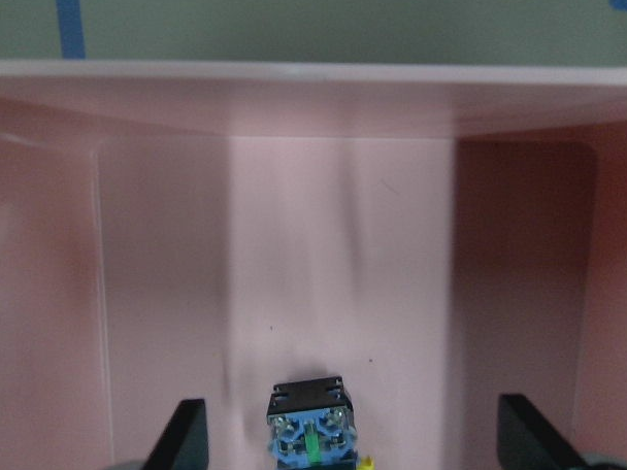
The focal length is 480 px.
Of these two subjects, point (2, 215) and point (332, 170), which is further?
point (332, 170)

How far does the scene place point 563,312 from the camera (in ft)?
0.71

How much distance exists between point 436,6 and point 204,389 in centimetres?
19.5

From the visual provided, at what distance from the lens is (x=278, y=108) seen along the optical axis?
14.4 cm

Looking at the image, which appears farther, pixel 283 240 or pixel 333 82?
pixel 283 240

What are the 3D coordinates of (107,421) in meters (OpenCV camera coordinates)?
(-0.094, 0.085, 0.217)

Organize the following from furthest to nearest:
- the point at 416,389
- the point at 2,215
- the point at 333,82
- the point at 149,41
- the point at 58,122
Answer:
the point at 416,389
the point at 149,41
the point at 58,122
the point at 2,215
the point at 333,82

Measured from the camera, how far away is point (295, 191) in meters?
0.21

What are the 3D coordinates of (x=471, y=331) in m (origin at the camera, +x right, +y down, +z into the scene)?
(0.072, 0.044, 0.217)

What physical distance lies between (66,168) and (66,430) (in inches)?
4.06

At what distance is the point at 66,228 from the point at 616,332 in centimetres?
22.6

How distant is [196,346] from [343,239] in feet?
0.27

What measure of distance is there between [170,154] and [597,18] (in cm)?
18.9

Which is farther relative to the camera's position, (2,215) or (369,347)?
(369,347)

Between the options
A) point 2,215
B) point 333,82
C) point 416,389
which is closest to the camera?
point 333,82

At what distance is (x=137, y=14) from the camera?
0.20m

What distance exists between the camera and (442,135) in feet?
0.65

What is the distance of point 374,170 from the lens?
207 millimetres

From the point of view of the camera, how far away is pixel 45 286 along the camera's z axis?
0.570 feet

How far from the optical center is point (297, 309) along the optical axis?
0.21 meters

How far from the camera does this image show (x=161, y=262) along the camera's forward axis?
0.21m

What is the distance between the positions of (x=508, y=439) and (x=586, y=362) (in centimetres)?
10.4

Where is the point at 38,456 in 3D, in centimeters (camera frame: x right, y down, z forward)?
(-9.9, 7.9, 17.0)
